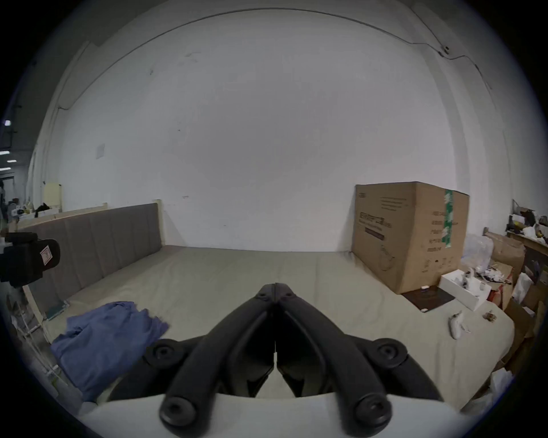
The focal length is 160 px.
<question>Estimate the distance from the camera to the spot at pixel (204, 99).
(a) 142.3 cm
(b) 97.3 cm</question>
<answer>(b) 97.3 cm</answer>
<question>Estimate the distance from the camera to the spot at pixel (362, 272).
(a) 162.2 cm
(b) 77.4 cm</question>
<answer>(b) 77.4 cm</answer>
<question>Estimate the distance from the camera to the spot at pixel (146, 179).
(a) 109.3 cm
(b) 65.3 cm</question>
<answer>(a) 109.3 cm</answer>
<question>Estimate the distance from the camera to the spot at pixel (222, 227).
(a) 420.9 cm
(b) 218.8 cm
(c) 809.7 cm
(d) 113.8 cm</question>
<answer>(d) 113.8 cm</answer>
